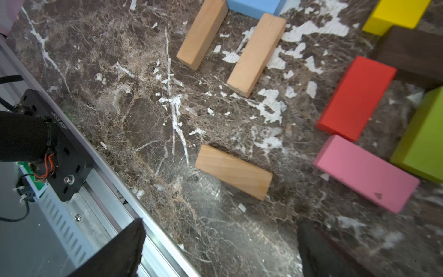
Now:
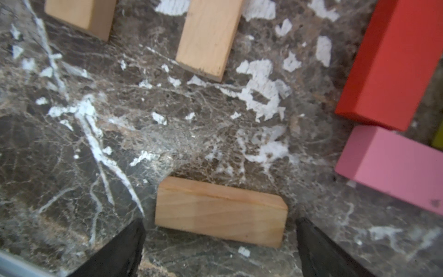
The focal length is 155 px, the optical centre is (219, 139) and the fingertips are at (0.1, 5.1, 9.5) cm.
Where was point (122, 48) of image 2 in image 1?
[202, 74]
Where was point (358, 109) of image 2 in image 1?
[324, 121]
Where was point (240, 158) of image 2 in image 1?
[251, 143]
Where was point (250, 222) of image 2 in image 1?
[248, 178]
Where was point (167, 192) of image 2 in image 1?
[206, 149]
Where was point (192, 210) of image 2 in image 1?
[217, 162]
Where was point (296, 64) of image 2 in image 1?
[293, 94]
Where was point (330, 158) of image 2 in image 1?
[310, 155]
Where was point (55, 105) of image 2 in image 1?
[163, 96]
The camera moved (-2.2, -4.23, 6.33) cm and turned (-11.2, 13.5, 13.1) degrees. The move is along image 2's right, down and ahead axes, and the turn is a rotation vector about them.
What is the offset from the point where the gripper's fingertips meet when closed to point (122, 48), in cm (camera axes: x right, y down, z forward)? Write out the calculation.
In image 1: (202, 74)
Lens distortion: small, but non-square pixels can throw off triangulation
Depth ≈ 9.4 cm
Right of the camera ≈ -5.9 cm
Down from the camera ≈ -5.1 cm
Offset = (right, down, depth) - fingertips = (-5.9, -5.1, 9.4) - (0.1, 5.1, 9.5) = (-6.0, -10.2, -0.1) cm
Would closing now pinch that exact spot? no
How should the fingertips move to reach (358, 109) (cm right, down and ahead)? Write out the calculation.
In image 1: (324, 121)
Lens distortion: small
Corrected for the turn = (324, 121) rotated by (11.2, -13.5, -13.1) degrees = (272, 75)
Shift in x = 272 - 358 = -86 px
Pixels from centre = 272 - 219 = 53 px
Depth = (focal length * move right - pixels from centre * move ahead) / shift = (155 * (-2.2) - 53 * 6.33) / (-86) = (-341 - 335.49) / (-86) = -676.49 / (-86) = 7.9 cm
Right of the camera = (x - centre x) * depth / focal length = (358 - 219) * 7.9 / 155 = 7.1 cm
Down from the camera = (y - centre y) * depth / focal length = (109 - 139) * 7.9 / 155 = -1.5 cm
Offset = (right, down, depth) - fingertips = (7.1, -1.5, 7.9) - (0.1, 5.1, 9.5) = (7.0, -6.6, -1.6) cm
Would closing now pinch that exact spot? no
